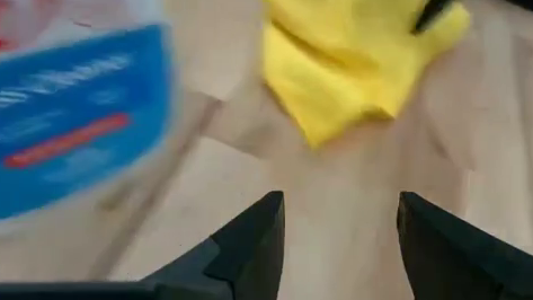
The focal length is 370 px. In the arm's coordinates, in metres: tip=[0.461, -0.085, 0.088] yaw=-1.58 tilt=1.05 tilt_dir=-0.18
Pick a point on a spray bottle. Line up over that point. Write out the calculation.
Spray bottle: at (49, 108)
Going straight down, the gripper lands at: (279, 298)
Gap right in the picture ≈ -0.104 m
Gap up in the picture ≈ 0.042 m
Picture right, in the arm's axes = (cos(yaw), sin(yaw)) = (cos(-1.58), sin(-1.58)) = (-0.009, -1.000)
Picture up, in the arm's axes = (-sin(yaw), cos(yaw)) = (1.000, -0.009)
Move = gap right * picture right + gap up * picture up = -0.104 * (-0.009, -1.000) + 0.042 * (1.000, -0.009) = (0.043, 0.104) m
New position = tip + move = (0.461, -0.085) + (0.043, 0.104) = (0.504, 0.019) m
Length of the move = sqrt(0.043^2 + 0.104^2) = 0.113 m
Lined up before moving (within 0.02 m)? 0.113 >= 0.02, so no
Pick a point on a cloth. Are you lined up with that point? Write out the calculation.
Cloth: at (354, 41)
Going straight down, the gripper lands at: (279, 298)
Gap right in the picture ≈ 0.038 m
Gap up in the picture ≈ 0.174 m
Picture right, in the arm's axes = (cos(yaw), sin(yaw)) = (cos(-1.58), sin(-1.58)) = (-0.009, -1.000)
Picture up, in the arm's axes = (-sin(yaw), cos(yaw)) = (1.000, -0.009)
Move = gap right * picture right + gap up * picture up = 0.038 * (-0.009, -1.000) + 0.174 * (1.000, -0.009) = (0.174, -0.040) m
New position = tip + move = (0.461, -0.085) + (0.174, -0.040) = (0.635, -0.125) m
Length of the move = sqrt(0.174^2 + (-0.040)^2) = 0.179 m
Lined up (within 0.02 m)? 0.179 >= 0.02, so no
